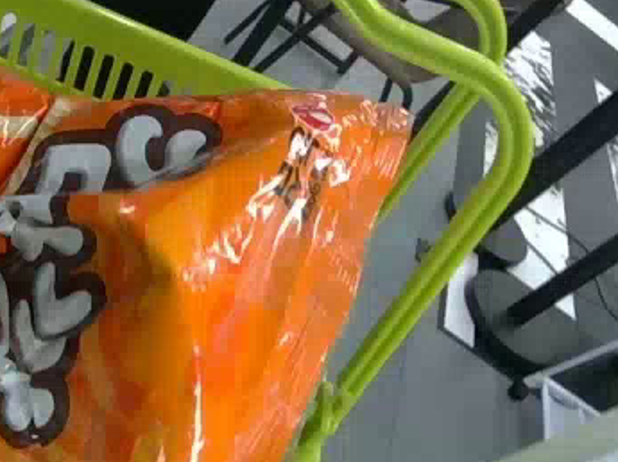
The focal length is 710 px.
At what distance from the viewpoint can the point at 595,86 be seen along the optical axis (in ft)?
12.52

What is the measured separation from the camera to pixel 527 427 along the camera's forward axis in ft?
6.25

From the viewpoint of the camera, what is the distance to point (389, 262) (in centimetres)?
195.9

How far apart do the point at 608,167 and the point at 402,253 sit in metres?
1.71

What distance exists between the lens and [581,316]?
241.9 centimetres

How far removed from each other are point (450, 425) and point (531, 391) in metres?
0.33

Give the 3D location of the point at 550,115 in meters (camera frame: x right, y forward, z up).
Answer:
(1.044, 3.252, 0.507)

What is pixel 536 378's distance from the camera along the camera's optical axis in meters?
1.93

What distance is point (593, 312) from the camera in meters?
2.48

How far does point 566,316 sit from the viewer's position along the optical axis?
2239 millimetres

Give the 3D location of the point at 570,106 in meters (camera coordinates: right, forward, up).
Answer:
(1.193, 3.446, 0.578)

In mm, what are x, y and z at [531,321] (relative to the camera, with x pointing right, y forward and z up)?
(624, 2111, -259)

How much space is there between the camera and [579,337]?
220.3 centimetres

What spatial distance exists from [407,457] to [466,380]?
0.34 metres

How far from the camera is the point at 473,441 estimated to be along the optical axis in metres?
1.77
